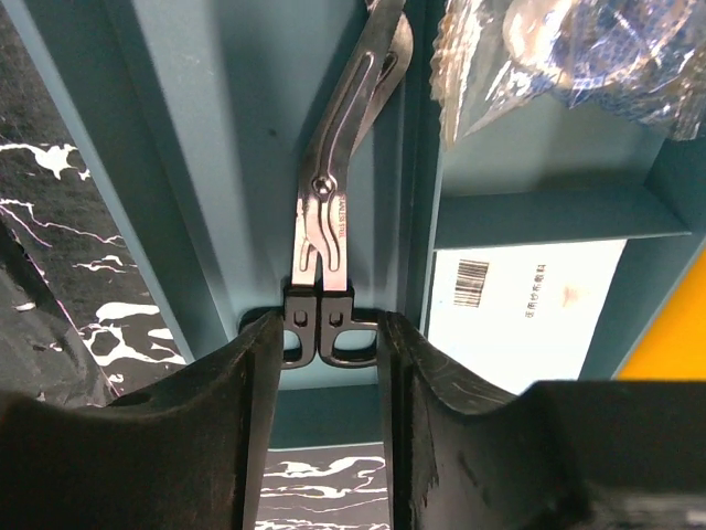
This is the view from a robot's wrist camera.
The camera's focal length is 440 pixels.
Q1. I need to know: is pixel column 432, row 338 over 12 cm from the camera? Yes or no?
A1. yes

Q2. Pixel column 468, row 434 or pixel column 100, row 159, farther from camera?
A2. Pixel column 100, row 159 sits farther back.

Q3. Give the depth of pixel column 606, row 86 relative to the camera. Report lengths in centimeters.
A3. Its depth is about 9.5 cm.

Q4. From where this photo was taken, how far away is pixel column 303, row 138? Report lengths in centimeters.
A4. Roughly 11.9 cm.

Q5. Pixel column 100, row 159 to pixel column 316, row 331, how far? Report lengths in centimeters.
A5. 10.0 cm

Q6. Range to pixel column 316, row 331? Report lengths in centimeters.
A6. The camera is 17.1 cm from pixel column 316, row 331.

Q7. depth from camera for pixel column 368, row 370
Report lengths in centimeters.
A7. Estimated at 19.7 cm.

